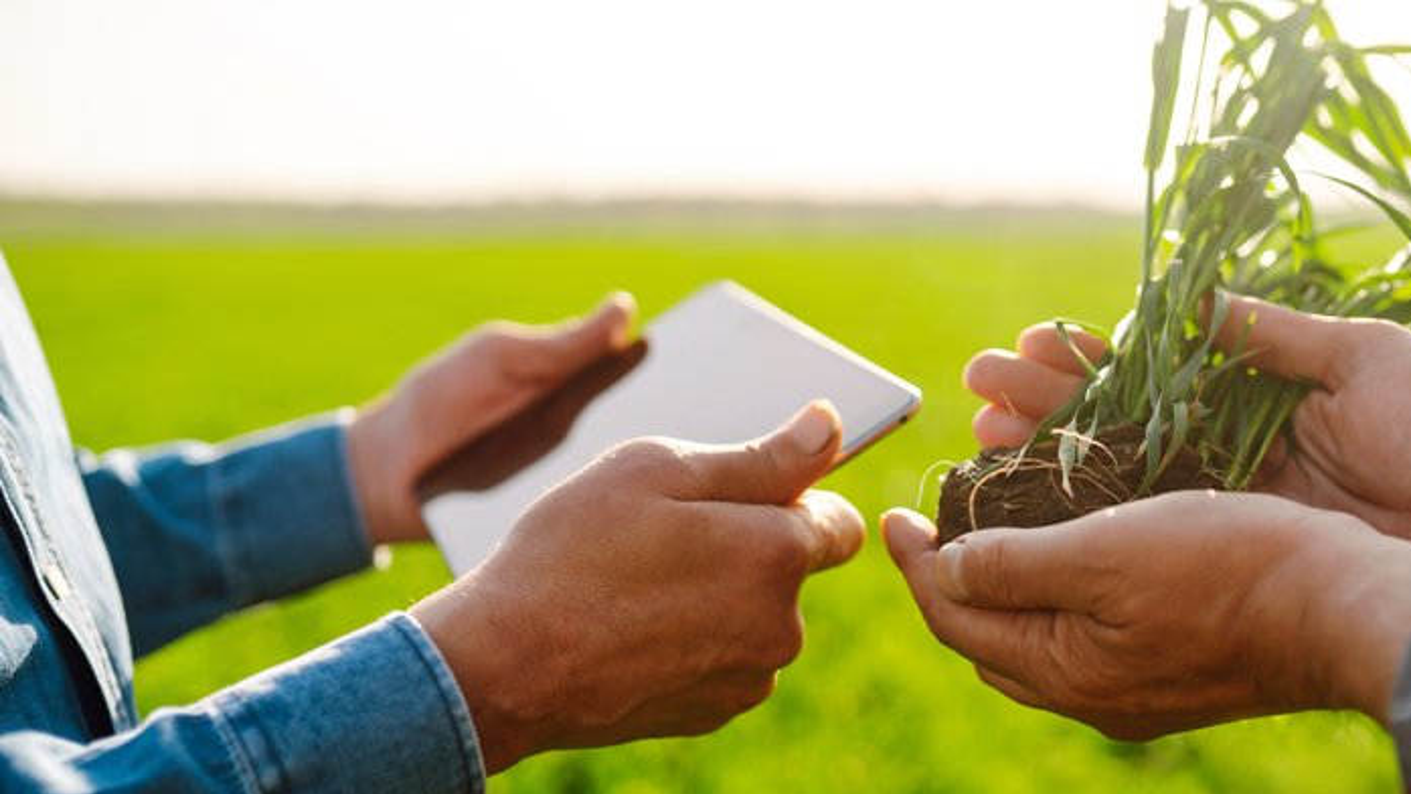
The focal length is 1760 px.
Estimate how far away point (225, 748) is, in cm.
57.9
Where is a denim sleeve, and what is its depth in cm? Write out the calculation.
Position in the image: (225, 525)
Edge pixels: (108, 553), (353, 491)
Size in the image = sqrt((353 - 108)^2 + (553 - 491)^2) = 253 px
Real size: about 12.9 cm
Depth = focal length * real size / size in the image = 1760 * 12.9 / 253 = 89.7 cm
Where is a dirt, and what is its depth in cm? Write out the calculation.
Position in the image: (1043, 485)
Edge pixels: (938, 503), (1197, 460)
Size in the image = sqrt((1197 - 938)^2 + (503 - 460)^2) = 263 px
Real size: about 10.8 cm
Depth = focal length * real size / size in the image = 1760 * 10.8 / 263 = 72.3 cm
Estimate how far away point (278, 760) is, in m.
0.588
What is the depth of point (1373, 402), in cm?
73.3
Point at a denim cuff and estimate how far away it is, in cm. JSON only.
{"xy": [353, 756], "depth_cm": 60.5}
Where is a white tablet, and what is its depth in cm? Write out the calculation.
Position in the image: (662, 395)
Edge pixels: (420, 497), (841, 347)
Size in the image = sqrt((841 - 420)^2 + (497 - 347)^2) = 447 px
Real size: about 22.4 cm
Depth = focal length * real size / size in the image = 1760 * 22.4 / 447 = 88.2 cm
